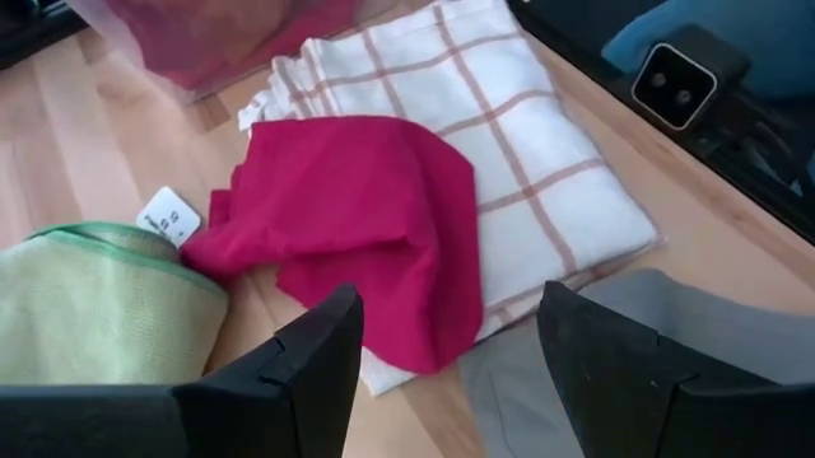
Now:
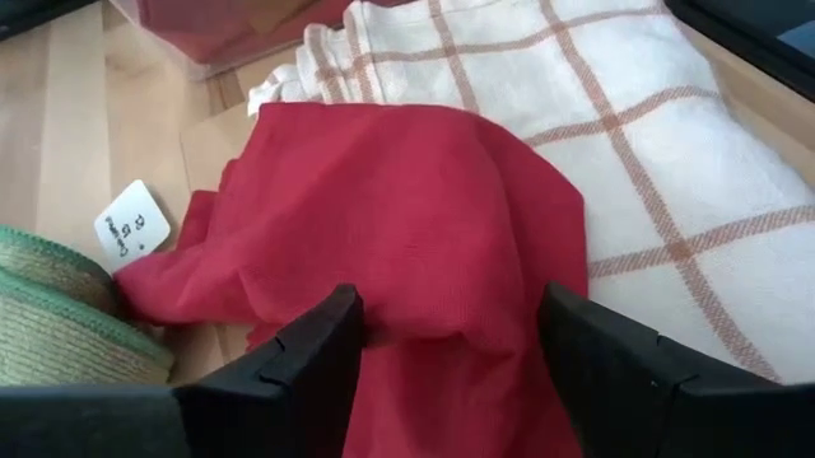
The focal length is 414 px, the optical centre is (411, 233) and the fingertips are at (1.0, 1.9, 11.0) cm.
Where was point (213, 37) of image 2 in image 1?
[197, 71]
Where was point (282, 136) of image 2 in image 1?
[272, 146]
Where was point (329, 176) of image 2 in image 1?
[308, 169]
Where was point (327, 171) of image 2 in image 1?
[307, 166]
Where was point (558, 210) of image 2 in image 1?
[458, 176]
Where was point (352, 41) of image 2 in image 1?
[311, 71]
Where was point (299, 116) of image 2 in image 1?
[282, 130]
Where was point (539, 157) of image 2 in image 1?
[445, 143]
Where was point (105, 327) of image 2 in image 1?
[192, 277]
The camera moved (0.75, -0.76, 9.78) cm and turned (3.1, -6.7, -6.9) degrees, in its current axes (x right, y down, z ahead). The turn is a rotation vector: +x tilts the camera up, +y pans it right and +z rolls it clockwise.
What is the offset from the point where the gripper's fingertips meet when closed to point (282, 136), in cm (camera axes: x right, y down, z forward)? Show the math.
In image 1: (272, 146)
Lens distortion: small
Without the rotation = (272, 146) rotated by (-3.1, 6.7, 6.9) degrees = (335, 159)
Disparity in x = 335 - 282 = 53 px
Pixels from centre = 335 - 411 = -76 px
Depth = (focal length * move right - pixels from centre * move ahead) / disparity = (414 * 0.75 - (-76) * 9.78) / 53 = (310.5 - (-743.28)) / 53 = 1053.78 / 53 = 19.9 cm
Right of the camera = (x - centre x) * depth / focal length = (282 - 411) * 19.9 / 414 = -6.2 cm
Down from the camera = (y - centre y) * depth / focal length = (136 - 233) * 19.9 / 414 = -4.7 cm
From the fingertips = (right, down, depth) - fingertips = (-6.2, -4.7, 19.9) - (1.0, 1.9, 11.0) = (-7.2, -6.6, 8.9) cm
Is that point where the fingertips would close? no
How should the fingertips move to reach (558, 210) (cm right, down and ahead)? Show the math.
In image 1: (458, 176)
Lens distortion: small
Without the rotation = (458, 176) rotated by (-3.1, 6.7, 6.9) degrees = (513, 207)
Disparity in x = 513 - 558 = -45 px
Pixels from centre = 513 - 411 = 102 px
Depth = (focal length * move right - pixels from centre * move ahead) / disparity = (414 * 0.75 - 102 * 9.78) / (-45) = (310.5 - 997.56) / (-45) = -687.06 / (-45) = 15.3 cm
Right of the camera = (x - centre x) * depth / focal length = (558 - 411) * 15.3 / 414 = 5.4 cm
Down from the camera = (y - centre y) * depth / focal length = (210 - 233) * 15.3 / 414 = -0.9 cm
From the fingertips = (right, down, depth) - fingertips = (5.4, -0.9, 15.3) - (1.0, 1.9, 11.0) = (4.4, -2.8, 4.3) cm
Is that point where the fingertips would close? no
